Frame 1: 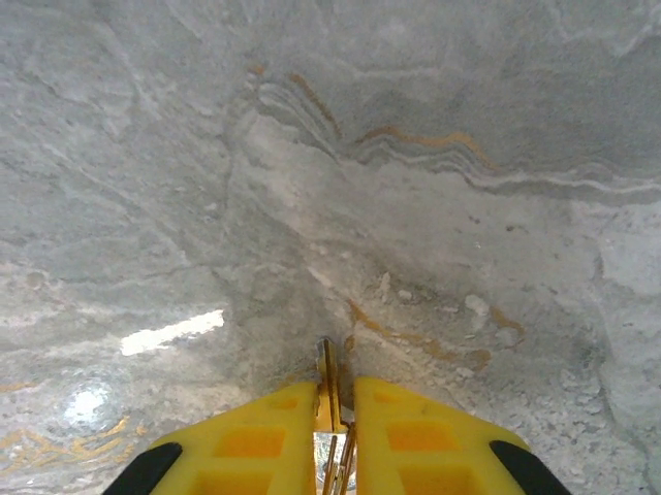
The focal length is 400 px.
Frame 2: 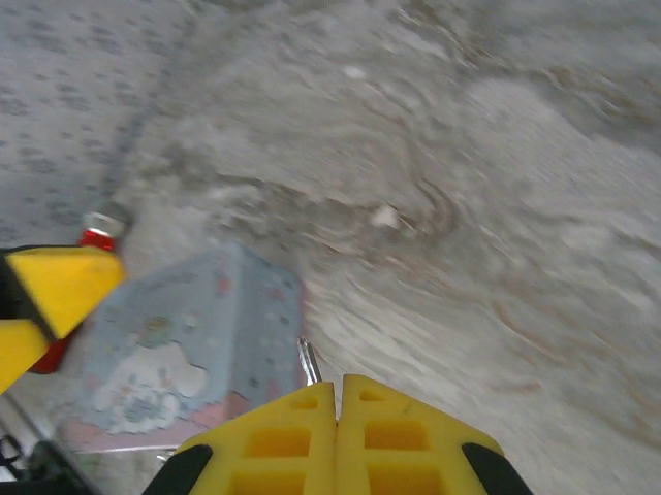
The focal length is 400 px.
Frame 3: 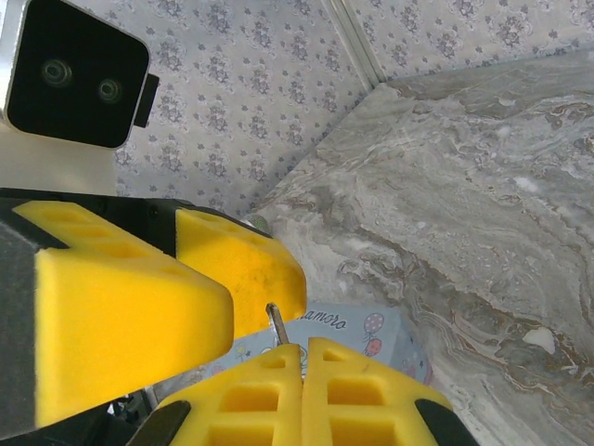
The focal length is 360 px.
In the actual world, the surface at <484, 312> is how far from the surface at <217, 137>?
54.9cm.
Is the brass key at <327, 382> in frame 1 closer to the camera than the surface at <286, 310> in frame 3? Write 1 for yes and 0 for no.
1
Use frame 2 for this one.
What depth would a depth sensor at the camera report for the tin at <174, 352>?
26.9cm.
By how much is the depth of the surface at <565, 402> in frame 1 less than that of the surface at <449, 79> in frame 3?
54.0cm.
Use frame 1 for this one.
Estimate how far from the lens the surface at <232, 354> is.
9.0cm.
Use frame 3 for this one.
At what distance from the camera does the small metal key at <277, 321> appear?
11.0cm.
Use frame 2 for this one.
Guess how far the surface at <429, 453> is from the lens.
6.1cm.
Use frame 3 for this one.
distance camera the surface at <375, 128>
66.0cm.
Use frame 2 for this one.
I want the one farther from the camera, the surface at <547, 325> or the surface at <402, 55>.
The surface at <402, 55>.
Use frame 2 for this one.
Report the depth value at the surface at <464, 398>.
22.7cm.
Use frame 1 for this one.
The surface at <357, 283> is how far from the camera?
8.5cm.
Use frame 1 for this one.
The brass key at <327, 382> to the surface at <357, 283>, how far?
2.6cm.
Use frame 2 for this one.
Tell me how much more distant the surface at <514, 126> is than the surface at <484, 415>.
5.9cm.
